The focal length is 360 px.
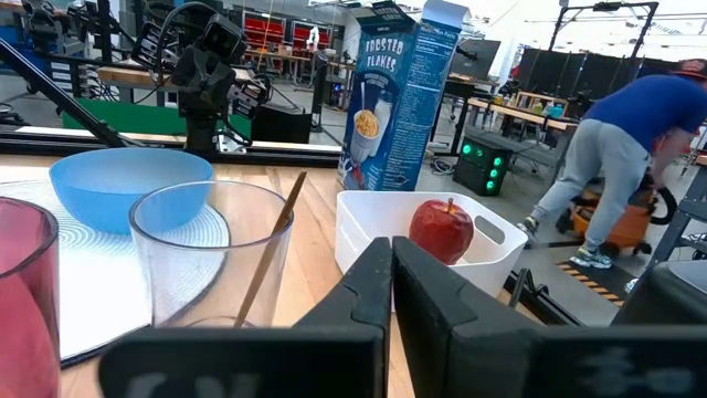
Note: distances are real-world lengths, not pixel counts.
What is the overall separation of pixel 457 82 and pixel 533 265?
2.834m

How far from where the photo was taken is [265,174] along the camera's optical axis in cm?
69.6

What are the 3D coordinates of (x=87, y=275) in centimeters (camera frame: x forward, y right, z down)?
(34.1, -25.4, 7.6)

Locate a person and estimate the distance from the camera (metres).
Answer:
(619,166), 2.262 metres

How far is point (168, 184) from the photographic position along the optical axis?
503mm

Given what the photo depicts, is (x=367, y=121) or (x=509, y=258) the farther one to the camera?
(x=367, y=121)

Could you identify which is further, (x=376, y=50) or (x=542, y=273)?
(x=542, y=273)

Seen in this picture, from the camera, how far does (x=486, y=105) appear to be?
12.429 feet

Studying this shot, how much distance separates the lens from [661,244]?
2603 millimetres

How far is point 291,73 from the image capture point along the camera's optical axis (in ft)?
18.206

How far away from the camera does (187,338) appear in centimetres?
3.4

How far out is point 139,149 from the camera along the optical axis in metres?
0.503

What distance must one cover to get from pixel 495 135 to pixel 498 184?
582 millimetres

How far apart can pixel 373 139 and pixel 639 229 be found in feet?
10.270

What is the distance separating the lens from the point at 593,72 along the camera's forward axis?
377.7 cm

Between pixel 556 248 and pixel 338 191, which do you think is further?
pixel 556 248

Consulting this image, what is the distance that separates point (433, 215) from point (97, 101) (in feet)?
5.992

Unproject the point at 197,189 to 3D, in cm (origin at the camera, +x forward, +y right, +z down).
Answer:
(23.0, -9.9, -0.5)
